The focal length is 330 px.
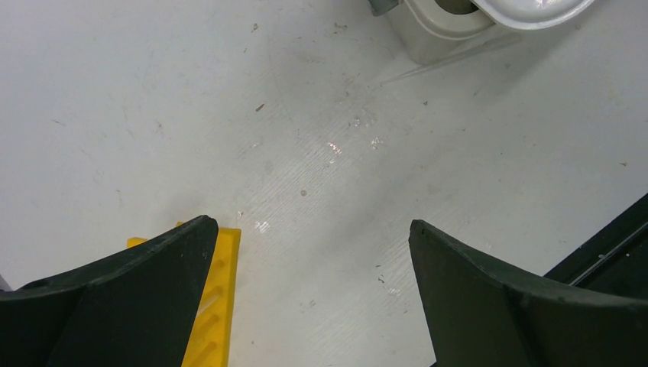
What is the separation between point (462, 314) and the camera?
0.300 feet

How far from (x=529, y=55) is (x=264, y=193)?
32.4cm

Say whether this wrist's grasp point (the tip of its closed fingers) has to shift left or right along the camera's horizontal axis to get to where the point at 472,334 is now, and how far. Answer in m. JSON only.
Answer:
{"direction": "right", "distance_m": 0.044}

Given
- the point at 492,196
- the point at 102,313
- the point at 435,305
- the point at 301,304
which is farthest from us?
the point at 301,304

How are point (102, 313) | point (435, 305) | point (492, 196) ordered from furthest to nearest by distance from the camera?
1. point (492, 196)
2. point (435, 305)
3. point (102, 313)

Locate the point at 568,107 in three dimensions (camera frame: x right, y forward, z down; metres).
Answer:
(0.260, 0.344, -0.084)

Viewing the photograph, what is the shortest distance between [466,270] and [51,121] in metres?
0.504

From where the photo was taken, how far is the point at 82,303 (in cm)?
6.8

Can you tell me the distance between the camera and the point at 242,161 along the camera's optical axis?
384 millimetres

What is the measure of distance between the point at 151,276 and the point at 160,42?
383mm

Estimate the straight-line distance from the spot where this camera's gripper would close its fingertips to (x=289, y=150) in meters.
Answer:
0.238

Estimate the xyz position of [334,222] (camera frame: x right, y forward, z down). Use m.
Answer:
(0.014, 0.374, 0.040)

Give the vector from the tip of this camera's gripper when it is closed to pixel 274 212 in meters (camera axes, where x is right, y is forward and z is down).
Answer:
(-0.049, 0.232, 0.011)

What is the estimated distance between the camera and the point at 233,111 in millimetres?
383

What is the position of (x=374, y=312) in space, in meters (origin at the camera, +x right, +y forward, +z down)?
(0.059, 0.372, 0.140)

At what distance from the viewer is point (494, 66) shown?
351 millimetres

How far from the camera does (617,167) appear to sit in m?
0.340

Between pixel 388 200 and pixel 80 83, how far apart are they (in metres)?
0.399

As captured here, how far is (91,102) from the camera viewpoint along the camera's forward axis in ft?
1.316

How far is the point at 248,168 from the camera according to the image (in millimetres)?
383

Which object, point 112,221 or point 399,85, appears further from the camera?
point 112,221

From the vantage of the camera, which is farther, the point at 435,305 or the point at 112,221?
the point at 112,221

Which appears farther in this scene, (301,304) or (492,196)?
(301,304)

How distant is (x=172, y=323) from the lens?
0.108 metres

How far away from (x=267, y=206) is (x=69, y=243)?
26.0 cm

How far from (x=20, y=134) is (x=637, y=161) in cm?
71.2

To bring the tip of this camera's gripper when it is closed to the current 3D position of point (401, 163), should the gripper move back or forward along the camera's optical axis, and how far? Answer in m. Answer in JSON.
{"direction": "forward", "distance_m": 0.215}
